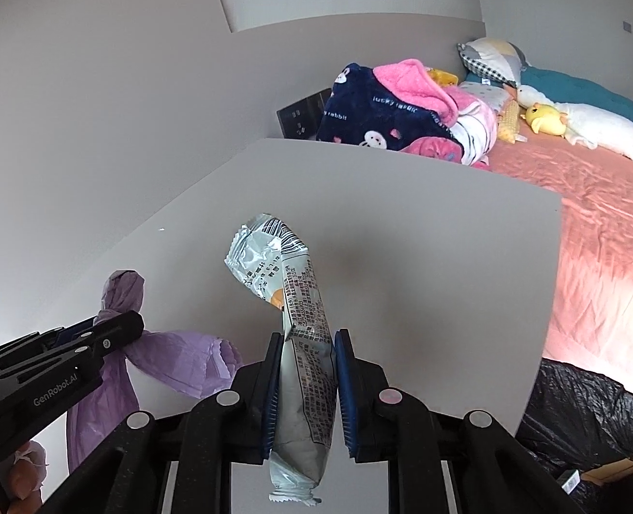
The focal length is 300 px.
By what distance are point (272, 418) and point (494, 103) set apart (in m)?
1.39

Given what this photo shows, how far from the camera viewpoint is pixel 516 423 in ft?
0.40

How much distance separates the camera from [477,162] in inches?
25.20

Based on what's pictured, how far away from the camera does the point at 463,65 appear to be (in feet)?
4.25

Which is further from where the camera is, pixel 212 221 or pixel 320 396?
pixel 212 221

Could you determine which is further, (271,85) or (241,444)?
(271,85)

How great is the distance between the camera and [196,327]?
8.98 inches

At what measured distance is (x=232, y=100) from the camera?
1.441ft

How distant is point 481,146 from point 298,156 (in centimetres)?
52.4

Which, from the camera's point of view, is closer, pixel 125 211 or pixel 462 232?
pixel 462 232

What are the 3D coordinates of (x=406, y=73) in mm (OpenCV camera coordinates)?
(170, -344, 460)

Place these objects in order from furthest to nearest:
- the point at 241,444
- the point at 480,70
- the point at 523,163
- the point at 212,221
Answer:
1. the point at 480,70
2. the point at 523,163
3. the point at 212,221
4. the point at 241,444

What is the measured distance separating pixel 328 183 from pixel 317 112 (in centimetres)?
32.9

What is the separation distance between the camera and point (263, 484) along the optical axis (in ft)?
0.43

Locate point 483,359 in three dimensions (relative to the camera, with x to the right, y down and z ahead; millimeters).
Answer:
(106, 64, 159)

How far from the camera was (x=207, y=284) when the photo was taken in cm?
26.3

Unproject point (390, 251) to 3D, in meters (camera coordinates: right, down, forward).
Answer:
(0.062, -0.005, 0.244)

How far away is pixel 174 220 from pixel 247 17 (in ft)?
1.24

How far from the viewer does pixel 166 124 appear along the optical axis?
0.37m

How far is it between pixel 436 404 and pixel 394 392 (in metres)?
0.10

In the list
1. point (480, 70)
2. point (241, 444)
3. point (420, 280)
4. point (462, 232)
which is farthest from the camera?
point (480, 70)

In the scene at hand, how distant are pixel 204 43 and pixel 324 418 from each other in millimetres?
505

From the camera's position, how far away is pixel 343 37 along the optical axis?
569 mm
